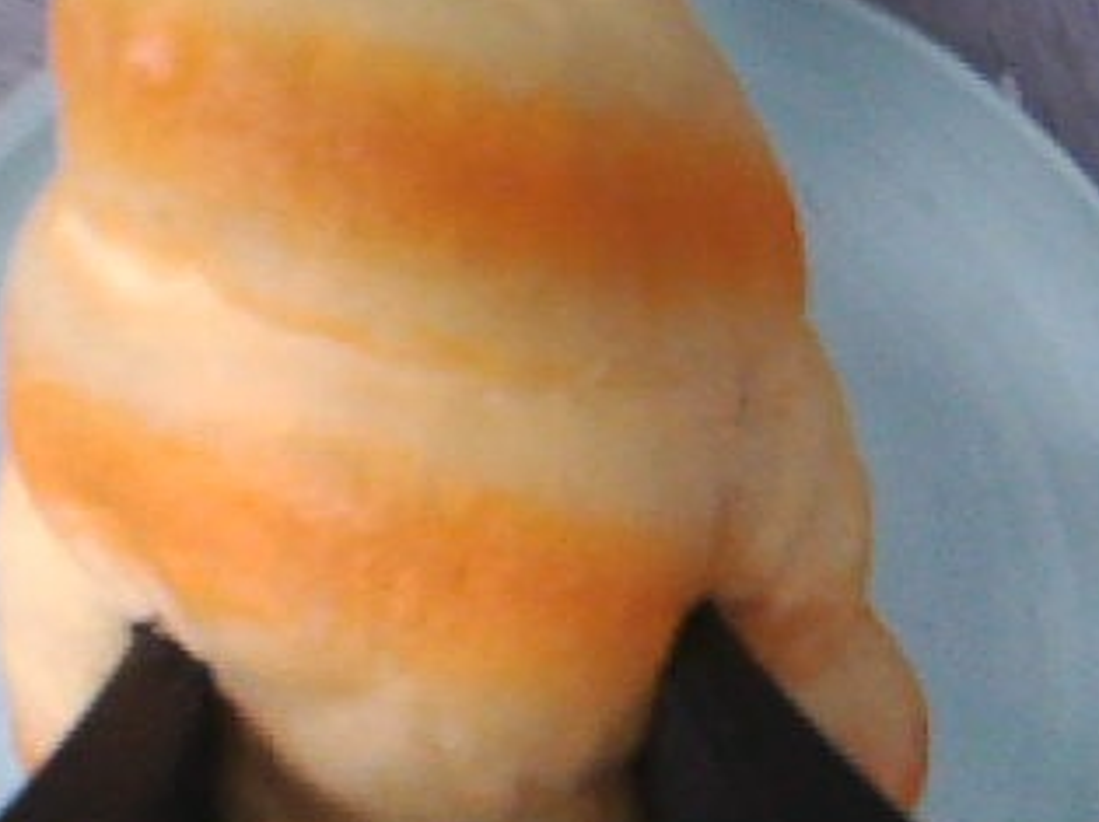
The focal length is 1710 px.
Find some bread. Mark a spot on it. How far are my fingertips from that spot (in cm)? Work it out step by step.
Where the fingertips would meet: pixel (451, 742), depth: about 11.7 cm
Bread: pixel (421, 383), depth: about 9.6 cm
Ahead = object depth - fingertip depth = 9.6 - 11.7 = -2.1 cm
Right of the fingertips: about -0.2 cm
Down from the fingertips: about -2.6 cm
Straight-line distance = sqrt(ahead^2 + right^2 + down^2) = sqrt((-2.1)^2 + (-0.2)^2 + (-2.6)^2) = 3.3 cm
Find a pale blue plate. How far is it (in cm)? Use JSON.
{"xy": [1076, 561], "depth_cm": 24.2}
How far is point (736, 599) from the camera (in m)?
0.110
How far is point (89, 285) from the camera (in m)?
0.102
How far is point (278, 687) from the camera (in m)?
0.099
